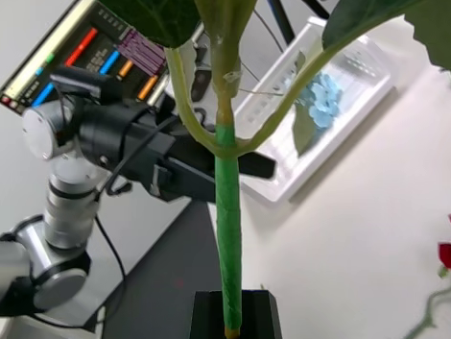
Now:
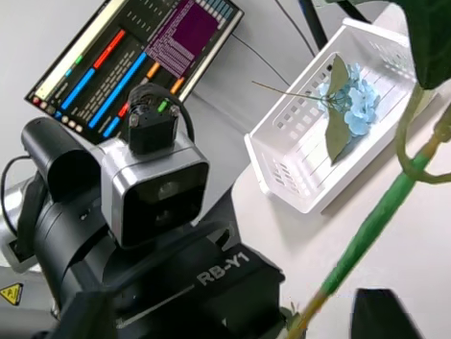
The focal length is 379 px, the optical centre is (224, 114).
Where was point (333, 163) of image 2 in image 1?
[300, 155]
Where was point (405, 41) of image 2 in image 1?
[363, 39]
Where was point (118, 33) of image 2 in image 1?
[90, 31]
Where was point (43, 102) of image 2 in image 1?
[13, 101]
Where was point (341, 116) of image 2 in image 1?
[306, 110]
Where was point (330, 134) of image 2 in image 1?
[297, 128]
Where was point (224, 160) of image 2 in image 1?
hidden
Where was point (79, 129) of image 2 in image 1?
hidden
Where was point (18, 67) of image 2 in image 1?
out of view
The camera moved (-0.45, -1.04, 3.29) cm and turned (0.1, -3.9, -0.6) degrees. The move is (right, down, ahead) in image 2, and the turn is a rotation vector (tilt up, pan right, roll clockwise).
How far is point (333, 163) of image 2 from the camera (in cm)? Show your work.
Match in image 1: (300, 155)
Lens distortion: small
With the camera's turn undone = (300, 155) rotated by (-0.1, 3.9, 0.6) degrees = (327, 157)
Parallax in x = 327 - 333 = -6 px, too small to triangulate
Depth ≈ 76.2 cm
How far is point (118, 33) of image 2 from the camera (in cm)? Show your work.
Match in image 1: (90, 31)
Lens distortion: small
With the camera's turn undone = (90, 31) rotated by (-0.1, 3.9, 0.6) degrees = (119, 32)
Parallax in x = 119 - 118 = 1 px, too small to triangulate
Depth ≈ 199.1 cm
